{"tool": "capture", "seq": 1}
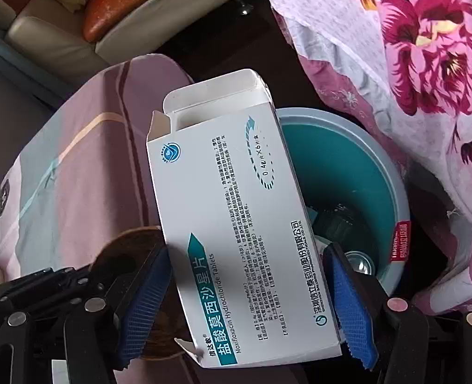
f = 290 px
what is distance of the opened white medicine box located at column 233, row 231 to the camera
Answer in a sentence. I'd estimate 11.2 centimeters.
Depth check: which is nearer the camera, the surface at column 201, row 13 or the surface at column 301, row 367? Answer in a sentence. The surface at column 301, row 367 is closest.
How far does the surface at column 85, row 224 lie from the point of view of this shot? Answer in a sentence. It's roughly 28.0 centimeters from the lens.
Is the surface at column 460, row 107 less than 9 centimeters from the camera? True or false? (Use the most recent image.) false
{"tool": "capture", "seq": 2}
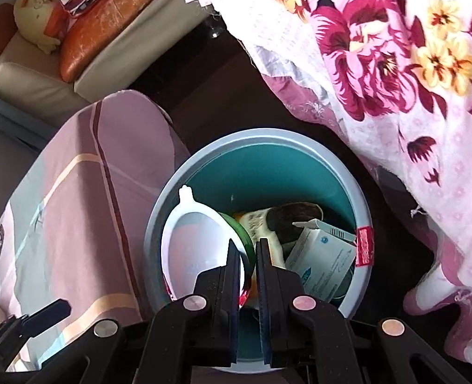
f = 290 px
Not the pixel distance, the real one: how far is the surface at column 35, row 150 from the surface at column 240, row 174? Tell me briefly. Just about 118.3 centimeters.
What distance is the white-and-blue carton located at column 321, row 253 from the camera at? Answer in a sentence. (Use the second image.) That's 32.1 centimeters.
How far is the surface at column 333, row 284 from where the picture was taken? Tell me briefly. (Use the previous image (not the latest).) Roughly 10.2 centimeters from the viewpoint.
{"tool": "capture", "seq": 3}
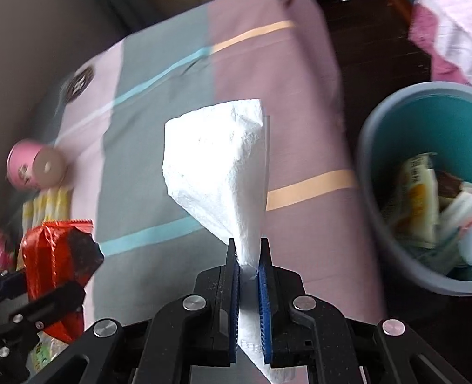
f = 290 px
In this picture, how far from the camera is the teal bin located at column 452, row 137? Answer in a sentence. I'd estimate 30.3 centimeters.
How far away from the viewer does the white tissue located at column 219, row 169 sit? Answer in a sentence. It's 11.2 centimeters away.
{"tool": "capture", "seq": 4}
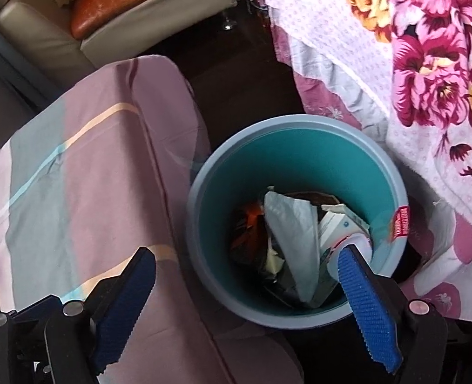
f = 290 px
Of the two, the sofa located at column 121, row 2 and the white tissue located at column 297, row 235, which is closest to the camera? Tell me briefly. The white tissue, it seems.
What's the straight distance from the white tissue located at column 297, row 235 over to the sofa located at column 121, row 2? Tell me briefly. 100.4 centimeters
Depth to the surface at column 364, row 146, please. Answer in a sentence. I'd say 29.2 centimeters.
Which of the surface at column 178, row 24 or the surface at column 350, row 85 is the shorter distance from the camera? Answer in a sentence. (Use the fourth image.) The surface at column 350, row 85 is in front.
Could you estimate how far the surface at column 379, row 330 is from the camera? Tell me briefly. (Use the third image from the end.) Roughly 6.5 centimeters from the viewpoint.
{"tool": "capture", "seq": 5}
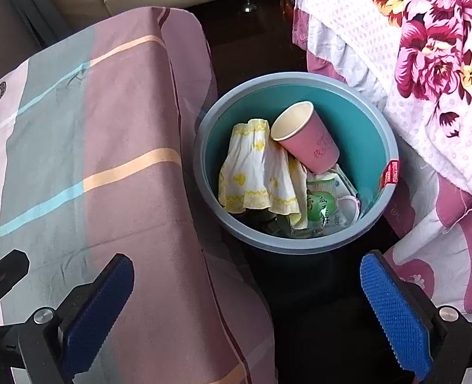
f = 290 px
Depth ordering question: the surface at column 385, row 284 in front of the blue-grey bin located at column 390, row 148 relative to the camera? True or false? true
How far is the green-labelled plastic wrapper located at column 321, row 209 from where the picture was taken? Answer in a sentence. I'd estimate 34.6 centimeters.
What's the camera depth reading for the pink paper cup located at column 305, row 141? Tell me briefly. Approximately 35.7 centimeters.
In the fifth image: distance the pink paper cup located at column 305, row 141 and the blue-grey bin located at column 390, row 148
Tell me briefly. Approximately 11.0 centimeters.
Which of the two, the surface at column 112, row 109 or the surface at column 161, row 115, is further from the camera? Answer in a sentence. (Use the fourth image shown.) The surface at column 161, row 115 lies farther out.
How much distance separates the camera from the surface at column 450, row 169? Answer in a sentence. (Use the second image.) It's 12.2 centimeters away.
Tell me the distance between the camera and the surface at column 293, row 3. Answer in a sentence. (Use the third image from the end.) That's 37.6 centimeters.
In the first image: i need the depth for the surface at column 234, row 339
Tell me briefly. Estimated at 10.4 centimeters.
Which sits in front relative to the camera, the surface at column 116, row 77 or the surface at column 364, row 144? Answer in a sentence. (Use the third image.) I'd say the surface at column 364, row 144.
